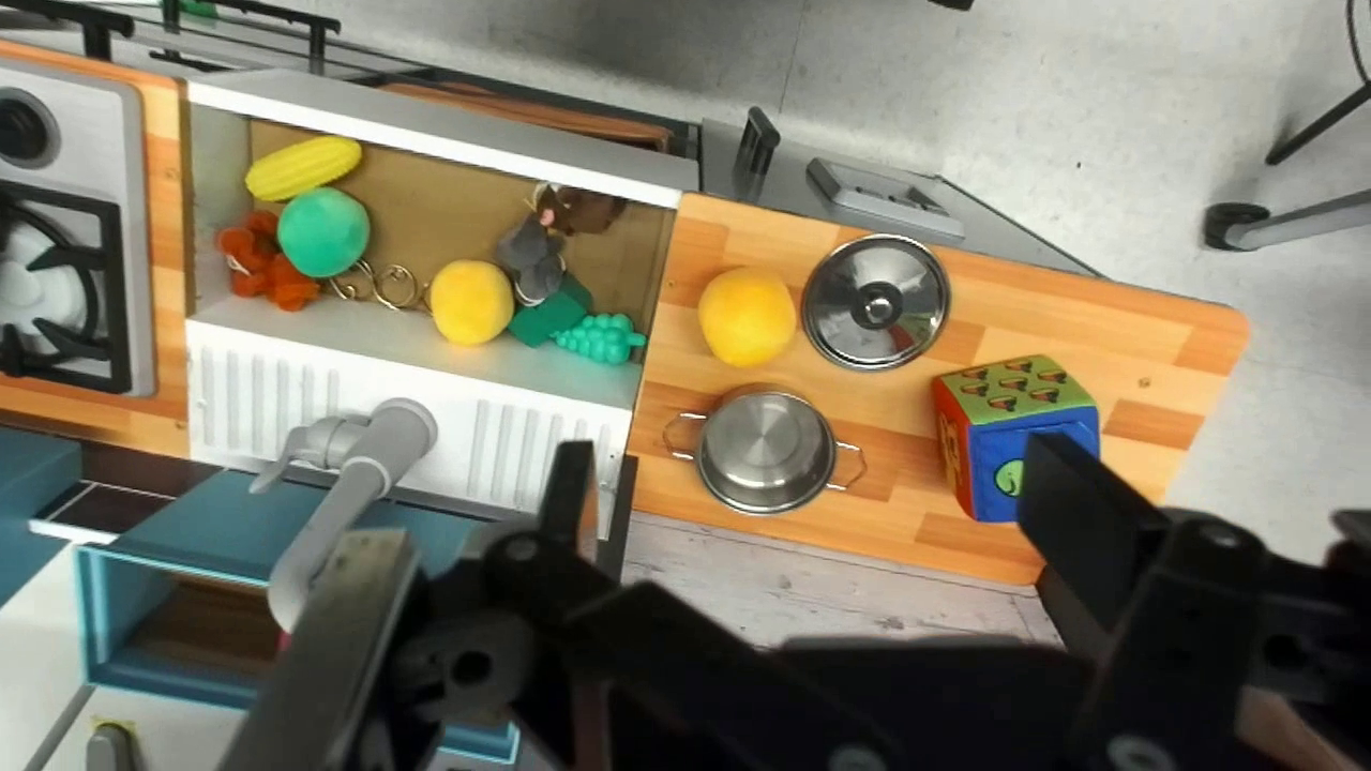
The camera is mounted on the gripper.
The camera depth at the toy located at 1007,399 is 48.9 centimeters.
When the yellow ball located at 744,301 and the pot located at 764,456 are compared by camera distance, the farther is the pot.
Measured point to point, the pot located at 764,456 and the metal lid located at 878,292 are 14.7 centimeters apart.
